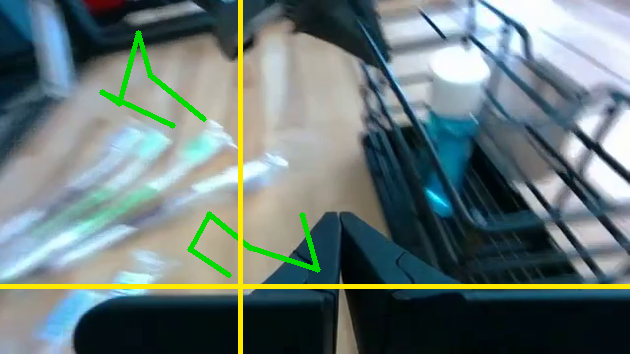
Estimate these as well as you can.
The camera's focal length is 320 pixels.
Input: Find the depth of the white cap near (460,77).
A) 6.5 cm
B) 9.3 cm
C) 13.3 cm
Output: C)
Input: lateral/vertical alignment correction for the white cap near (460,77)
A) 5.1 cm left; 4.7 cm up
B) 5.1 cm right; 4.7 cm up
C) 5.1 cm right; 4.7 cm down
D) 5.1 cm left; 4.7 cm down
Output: B)
